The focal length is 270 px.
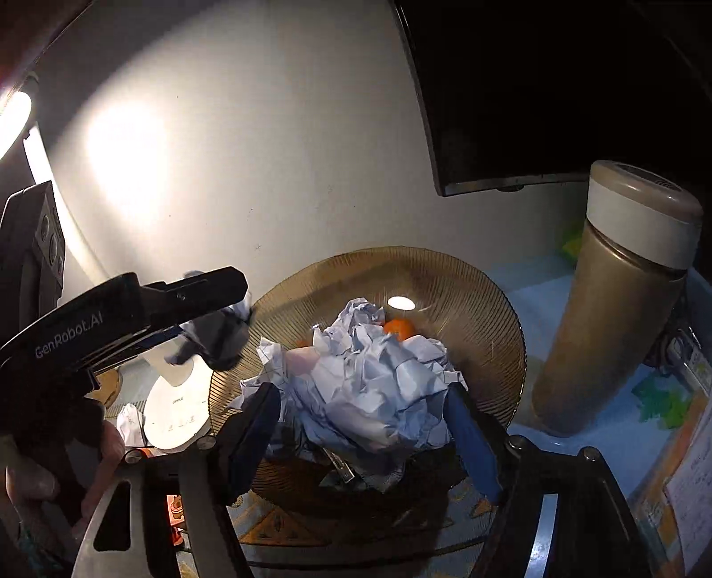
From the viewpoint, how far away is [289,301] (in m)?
0.314

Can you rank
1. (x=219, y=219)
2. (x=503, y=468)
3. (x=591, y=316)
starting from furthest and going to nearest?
(x=219, y=219), (x=591, y=316), (x=503, y=468)

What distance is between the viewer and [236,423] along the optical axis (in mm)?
82

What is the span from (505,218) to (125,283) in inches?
14.39

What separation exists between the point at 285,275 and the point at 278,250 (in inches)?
1.36

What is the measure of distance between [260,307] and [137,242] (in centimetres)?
19.6

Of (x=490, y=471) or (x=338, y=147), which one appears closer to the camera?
(x=490, y=471)

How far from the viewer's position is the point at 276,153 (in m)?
0.229

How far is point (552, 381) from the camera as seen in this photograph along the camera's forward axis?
0.536 ft

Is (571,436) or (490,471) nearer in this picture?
(490,471)

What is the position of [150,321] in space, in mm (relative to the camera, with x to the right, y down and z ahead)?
(-75, 2, 78)

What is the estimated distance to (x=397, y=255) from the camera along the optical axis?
298 millimetres

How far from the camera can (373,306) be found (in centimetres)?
26.4

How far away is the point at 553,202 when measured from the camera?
0.917 feet

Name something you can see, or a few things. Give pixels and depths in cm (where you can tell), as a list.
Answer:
- orange mandarin (399, 328)
- bluish crumpled paper ball (370, 382): 17.6 cm

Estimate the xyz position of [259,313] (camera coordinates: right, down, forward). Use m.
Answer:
(-0.112, -0.003, 0.292)

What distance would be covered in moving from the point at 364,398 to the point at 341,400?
0.015 meters

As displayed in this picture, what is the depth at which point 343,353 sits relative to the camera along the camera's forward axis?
0.672ft
